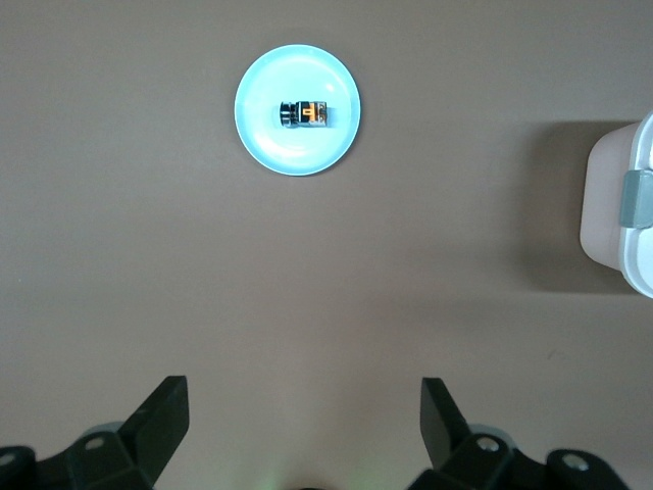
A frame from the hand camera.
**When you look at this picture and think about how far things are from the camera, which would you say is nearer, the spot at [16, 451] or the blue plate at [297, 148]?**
Closer: the spot at [16, 451]

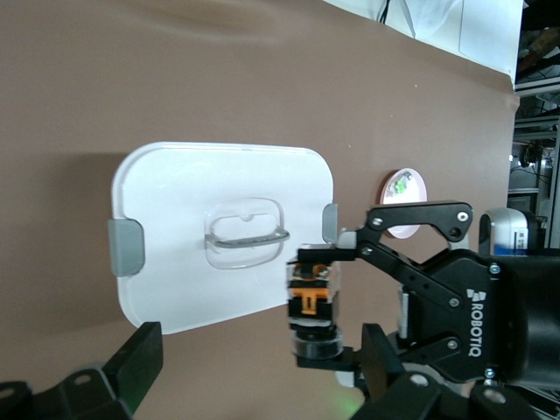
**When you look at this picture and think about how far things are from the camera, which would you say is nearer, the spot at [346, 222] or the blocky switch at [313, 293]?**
Closer: the blocky switch at [313, 293]

